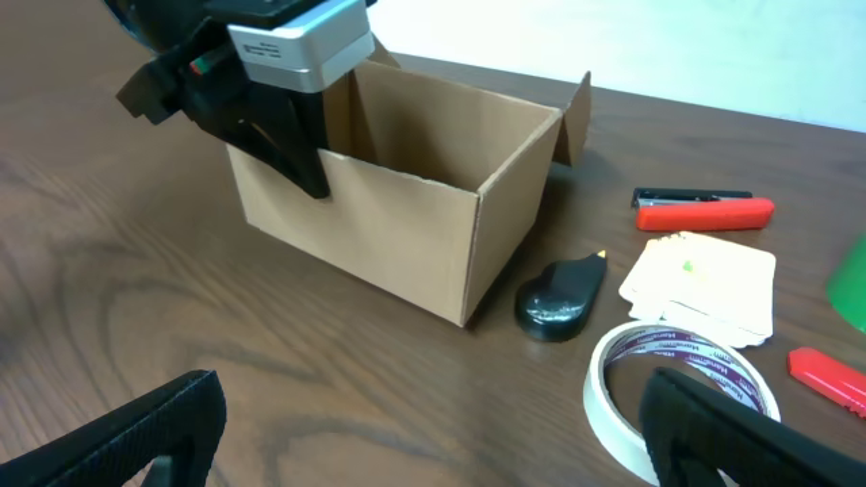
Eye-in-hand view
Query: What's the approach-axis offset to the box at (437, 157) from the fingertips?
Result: Approximately 287 mm
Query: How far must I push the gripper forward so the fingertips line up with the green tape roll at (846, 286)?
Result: Approximately 177 mm
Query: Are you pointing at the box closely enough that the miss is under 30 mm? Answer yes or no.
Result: Yes
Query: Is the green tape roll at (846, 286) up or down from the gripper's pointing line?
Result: Down
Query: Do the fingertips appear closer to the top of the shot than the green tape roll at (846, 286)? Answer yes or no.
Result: No
